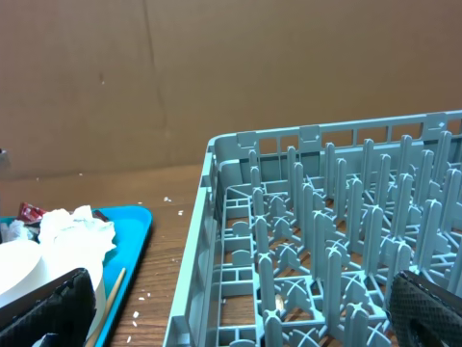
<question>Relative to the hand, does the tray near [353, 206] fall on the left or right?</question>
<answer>Right</answer>
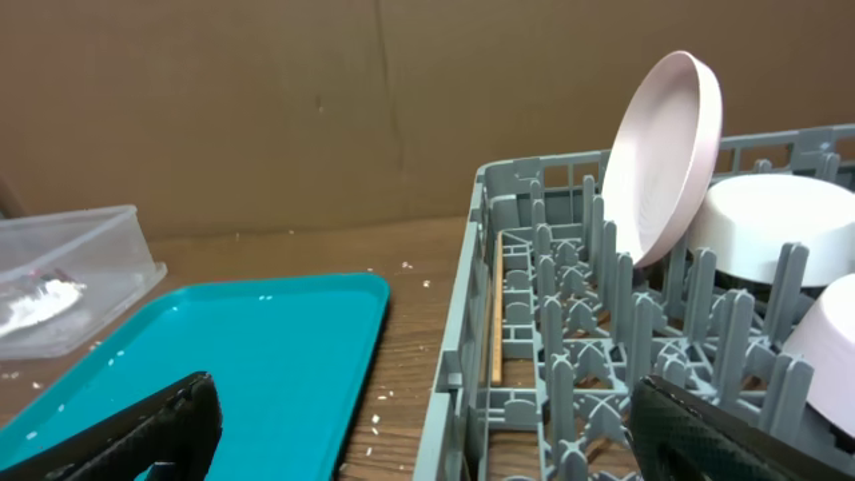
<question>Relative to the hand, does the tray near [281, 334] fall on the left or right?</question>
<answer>Left</answer>
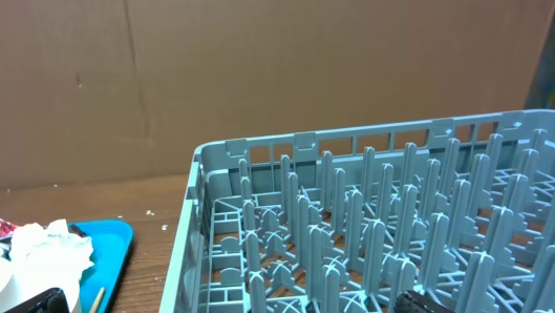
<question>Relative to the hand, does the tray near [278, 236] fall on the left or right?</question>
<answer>Right</answer>
